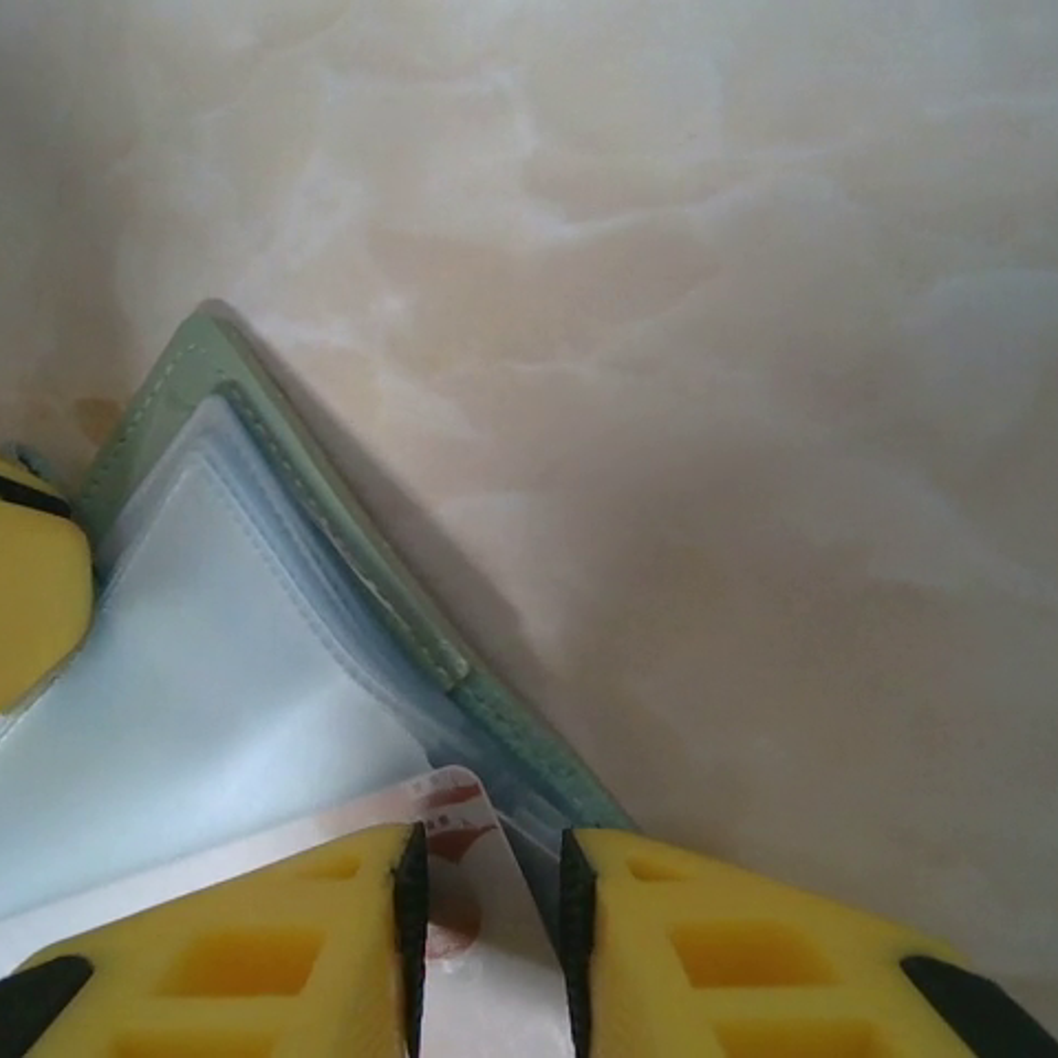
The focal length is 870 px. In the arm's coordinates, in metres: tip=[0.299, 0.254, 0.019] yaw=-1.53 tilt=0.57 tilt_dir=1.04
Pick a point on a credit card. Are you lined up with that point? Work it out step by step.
Credit card: pixel (455, 821)
Spot straight below the gripper: (531, 832)
Gap right in the image ≈ -0.010 m
Gap up in the image ≈ -0.001 m
Image right, in the arm's axes = (cos(yaw), sin(yaw)) = (cos(-1.53), sin(-1.53)) = (0.041, -0.999)
Image up, in the arm's axes = (-sin(yaw), cos(yaw)) = (0.999, 0.041)
Move = gap right × image right + gap up × image up = -0.010 × (0.041, -0.999) + (-0.001) × (0.999, 0.041) = (-0.001, 0.010) m
Target = tip + move = (0.299, 0.254) + (-0.001, 0.010) = (0.298, 0.264) m
Length of the move = √((-0.001)² + 0.010²) = 0.010 m
Lined up (within 0.02 m)? 0.010 < 0.02, so yes
